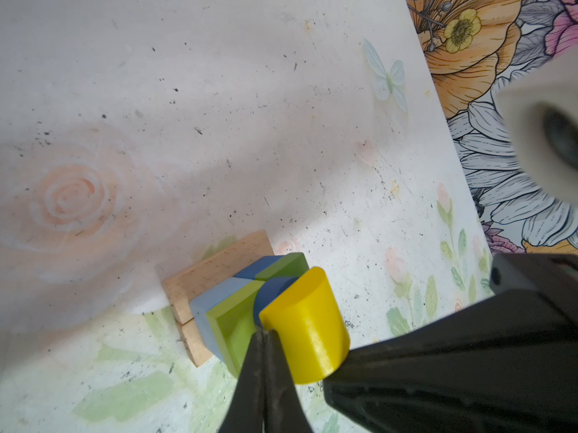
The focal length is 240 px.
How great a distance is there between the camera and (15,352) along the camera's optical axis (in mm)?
102

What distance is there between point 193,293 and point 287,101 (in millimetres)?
182

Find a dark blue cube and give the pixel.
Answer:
(257, 268)

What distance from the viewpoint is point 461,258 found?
42.6cm

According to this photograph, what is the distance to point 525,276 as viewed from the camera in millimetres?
103

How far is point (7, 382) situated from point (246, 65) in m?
0.240

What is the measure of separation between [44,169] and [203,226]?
0.089 metres

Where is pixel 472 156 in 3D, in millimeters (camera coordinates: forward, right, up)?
(559, 389, 121)

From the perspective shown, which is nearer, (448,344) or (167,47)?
(448,344)

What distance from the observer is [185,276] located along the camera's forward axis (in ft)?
0.458

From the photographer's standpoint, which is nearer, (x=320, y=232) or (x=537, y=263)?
(x=537, y=263)

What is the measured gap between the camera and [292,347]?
0.312 ft

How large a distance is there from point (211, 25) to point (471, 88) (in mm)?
545

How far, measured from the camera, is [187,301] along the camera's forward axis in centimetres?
13.8

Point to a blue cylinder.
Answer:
(275,291)

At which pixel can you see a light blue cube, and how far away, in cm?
(217,300), 12.4 cm

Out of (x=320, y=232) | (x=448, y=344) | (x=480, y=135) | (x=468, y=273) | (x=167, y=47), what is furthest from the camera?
(x=480, y=135)

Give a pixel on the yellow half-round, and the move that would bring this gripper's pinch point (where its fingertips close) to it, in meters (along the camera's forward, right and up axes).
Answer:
(306, 322), offset (-0.002, 0.016, 0.011)

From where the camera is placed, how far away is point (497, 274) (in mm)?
119

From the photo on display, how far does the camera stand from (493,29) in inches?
18.41

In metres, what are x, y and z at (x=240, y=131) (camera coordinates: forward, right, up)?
(0.194, -0.041, 0.065)
